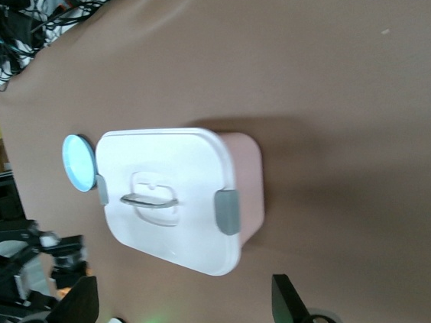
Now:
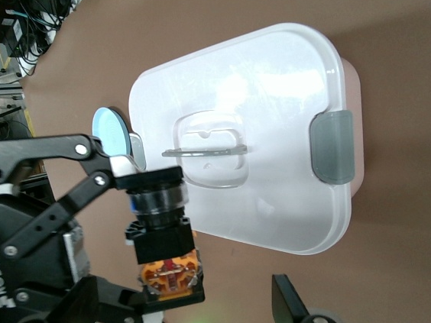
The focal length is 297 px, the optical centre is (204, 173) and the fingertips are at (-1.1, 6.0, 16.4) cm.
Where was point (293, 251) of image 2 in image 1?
[207, 273]
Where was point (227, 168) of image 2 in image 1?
[166, 213]
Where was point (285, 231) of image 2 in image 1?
[201, 260]
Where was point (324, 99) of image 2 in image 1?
[221, 182]
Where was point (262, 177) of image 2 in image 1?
[187, 223]
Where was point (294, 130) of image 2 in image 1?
[205, 197]
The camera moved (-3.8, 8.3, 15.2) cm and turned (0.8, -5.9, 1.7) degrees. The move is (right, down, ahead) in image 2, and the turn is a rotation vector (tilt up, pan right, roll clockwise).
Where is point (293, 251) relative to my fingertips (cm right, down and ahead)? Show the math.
In image 1: (207, 273)
Lens distortion: small
Corrected for the turn = (207, 273) rotated by (-0.8, 5.9, -1.7) degrees = (241, 278)
Disparity in x = 241 - 293 = -52 px
Pixels from centre = 241 - 204 = 37 px
Depth = (focal length * move right - pixels from centre * move ahead) / disparity = (297 * (-3.8) - 37 * 15.2) / (-52) = (-1128.6 - 562.4) / (-52) = -1691 / (-52) = 32.5 cm
Right of the camera: about 9.8 cm
Down from the camera: about 8.7 cm
Offset = (right, down, depth) - fingertips = (9.8, 8.7, 32.5) - (-1.1, 6.0, 16.4) = (10.9, 2.7, 16.1) cm
Between the fingers? no
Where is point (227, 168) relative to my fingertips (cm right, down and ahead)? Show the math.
In image 1: (166, 213)
Lens distortion: small
Corrected for the turn = (166, 213) rotated by (-0.8, 5.9, -1.7) degrees = (198, 218)
Disparity in y = 218 - 168 = 50 px
Pixels from centre = 218 - 173 = 45 px
Depth = (focal length * move down - pixels from centre * move ahead) / disparity = (297 * 8.3 - 45 * 15.2) / 50 = (2465.1 - 684) / 50 = 1781.1 / 50 = 35.6 cm
Right of the camera = (x - centre x) * depth / focal length = (227 - 204) * 35.6 / 297 = 2.8 cm
Down from the camera = (y - centre y) * depth / focal length = (168 - 173) * 35.6 / 297 = -0.6 cm
Offset = (right, down, depth) - fingertips = (2.8, -0.6, 35.6) - (-1.1, 6.0, 16.4) = (3.9, -6.6, 19.2) cm
Between the fingers? no
